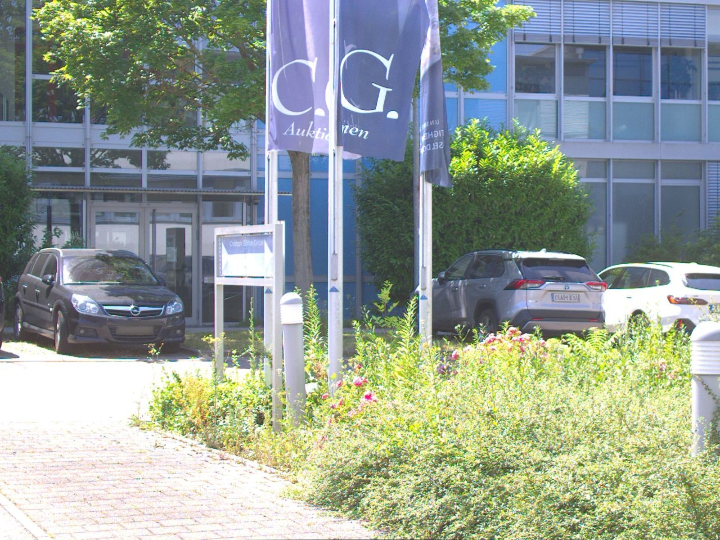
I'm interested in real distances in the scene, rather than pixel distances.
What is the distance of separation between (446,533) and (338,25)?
653 centimetres

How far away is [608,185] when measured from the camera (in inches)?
1401

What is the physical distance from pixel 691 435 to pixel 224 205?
29.3m

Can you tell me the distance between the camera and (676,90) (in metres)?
35.8

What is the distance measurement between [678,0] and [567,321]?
47.1 ft

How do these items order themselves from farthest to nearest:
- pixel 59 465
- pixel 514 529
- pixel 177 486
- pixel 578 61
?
pixel 578 61, pixel 59 465, pixel 177 486, pixel 514 529

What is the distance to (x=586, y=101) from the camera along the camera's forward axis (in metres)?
35.3

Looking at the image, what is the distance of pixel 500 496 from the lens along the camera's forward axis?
7.47 meters

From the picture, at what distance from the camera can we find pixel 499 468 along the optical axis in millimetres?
7498

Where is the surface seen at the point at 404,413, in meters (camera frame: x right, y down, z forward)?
(0.25, 0.81, 8.73)

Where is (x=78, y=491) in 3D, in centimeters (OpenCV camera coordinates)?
(-172, 135, 945)

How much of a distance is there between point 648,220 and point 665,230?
0.46 metres

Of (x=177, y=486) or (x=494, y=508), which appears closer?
(x=494, y=508)

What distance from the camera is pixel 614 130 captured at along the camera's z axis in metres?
35.5

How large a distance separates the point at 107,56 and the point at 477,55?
5.55 m

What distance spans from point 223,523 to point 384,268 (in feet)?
74.5

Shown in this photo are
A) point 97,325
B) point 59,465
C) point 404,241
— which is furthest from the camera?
point 404,241

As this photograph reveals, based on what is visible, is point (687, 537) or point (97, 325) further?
point (97, 325)

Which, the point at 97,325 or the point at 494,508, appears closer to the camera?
the point at 494,508

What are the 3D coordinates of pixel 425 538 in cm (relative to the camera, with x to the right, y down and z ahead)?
(33, 133, 769)

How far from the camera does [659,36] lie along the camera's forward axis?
3554 centimetres

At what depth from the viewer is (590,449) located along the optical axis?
7492 millimetres

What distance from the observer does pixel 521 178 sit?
30076 mm
